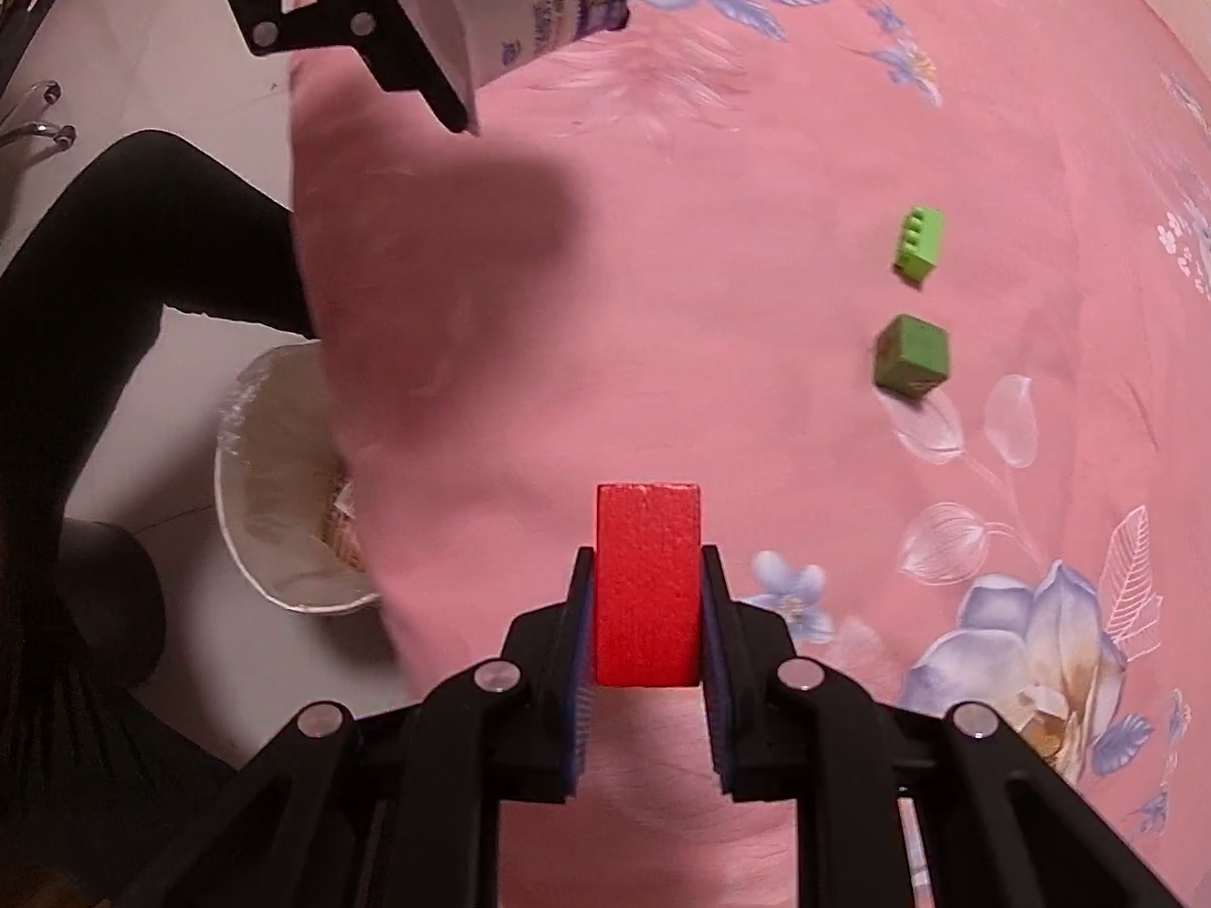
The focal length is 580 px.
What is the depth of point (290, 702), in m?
0.623
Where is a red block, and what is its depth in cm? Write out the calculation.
Location: (649, 535)
Edge pixels: (647, 484), (647, 686)
Apparent span = 686 - 484 = 202 px
Physical span ≈ 3.8 cm
Depth = focal length × physical span / apparent span = 580 × 3.8 / 202 = 10.9 cm
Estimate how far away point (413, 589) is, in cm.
20.8
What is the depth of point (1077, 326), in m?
0.326
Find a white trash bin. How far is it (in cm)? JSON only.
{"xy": [277, 467], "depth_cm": 52.8}
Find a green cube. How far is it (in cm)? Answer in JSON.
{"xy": [910, 349], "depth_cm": 25.7}
